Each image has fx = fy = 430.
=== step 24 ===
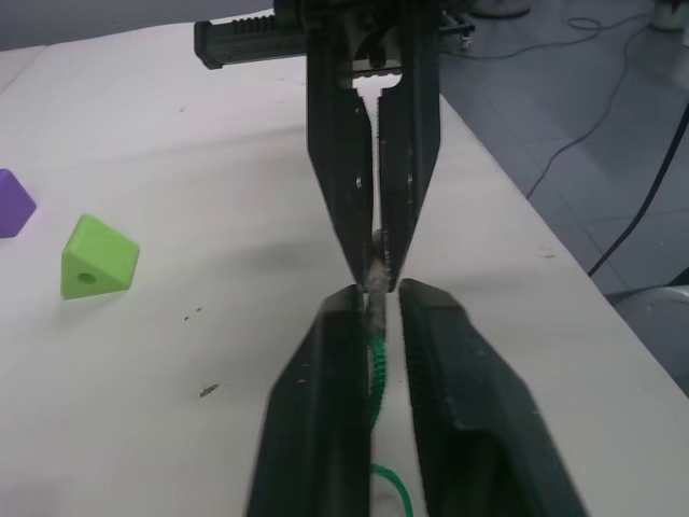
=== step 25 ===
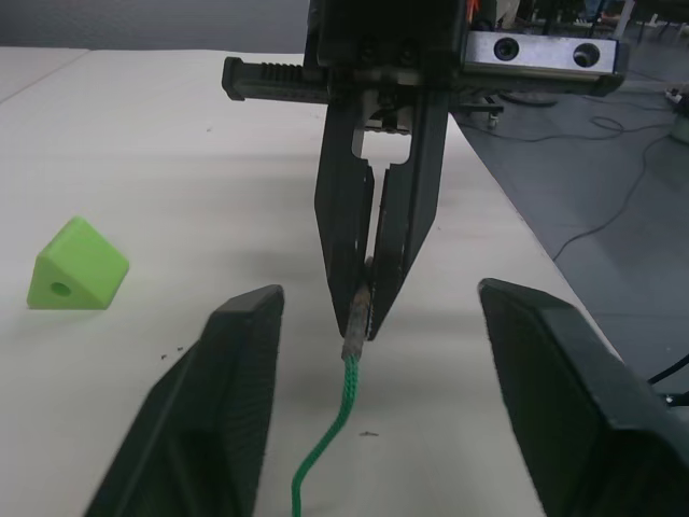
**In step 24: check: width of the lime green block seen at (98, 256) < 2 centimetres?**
no

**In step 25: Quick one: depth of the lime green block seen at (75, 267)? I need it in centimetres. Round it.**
17

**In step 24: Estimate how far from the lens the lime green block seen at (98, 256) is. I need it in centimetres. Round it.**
20

